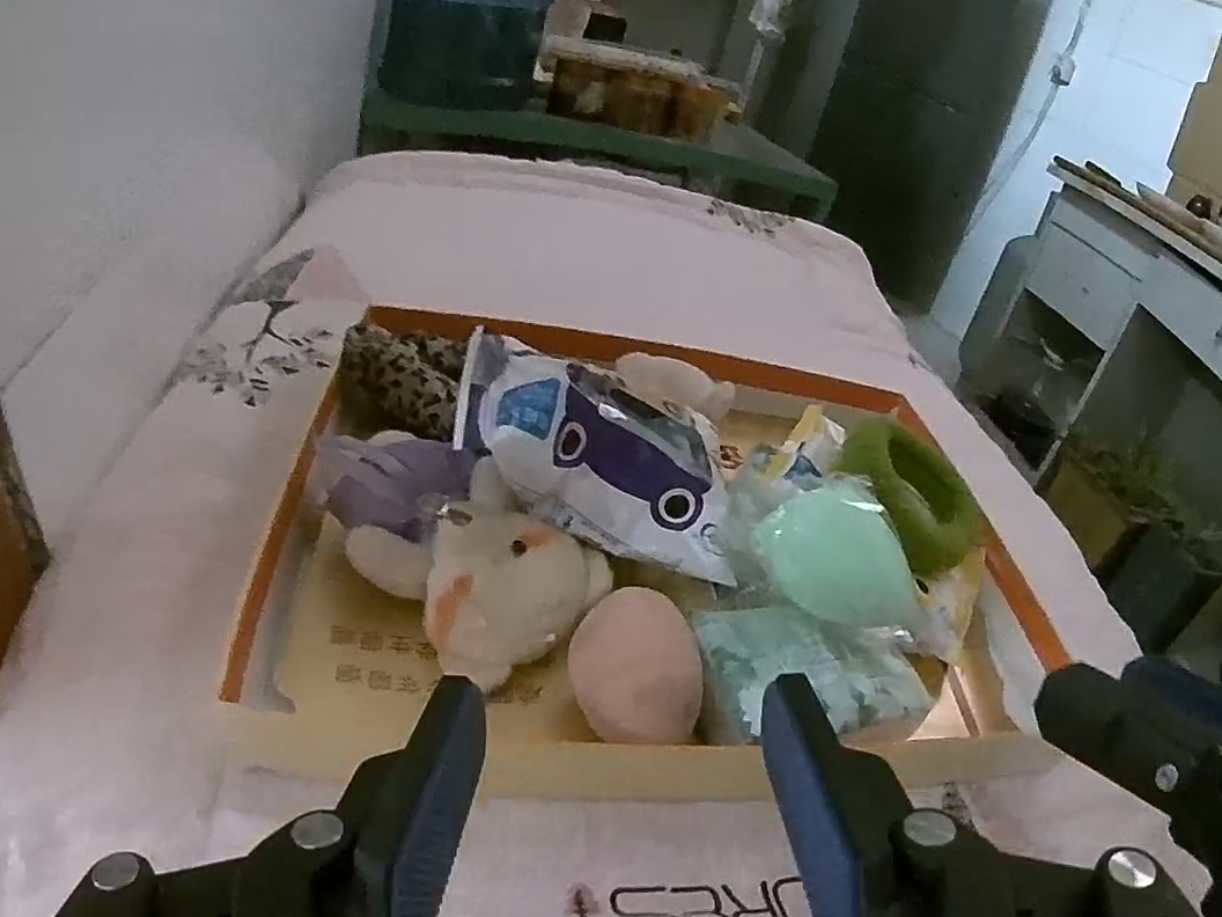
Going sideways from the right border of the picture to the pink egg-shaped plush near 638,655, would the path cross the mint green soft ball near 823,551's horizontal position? yes
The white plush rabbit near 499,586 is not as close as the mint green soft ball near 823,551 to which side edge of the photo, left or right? right
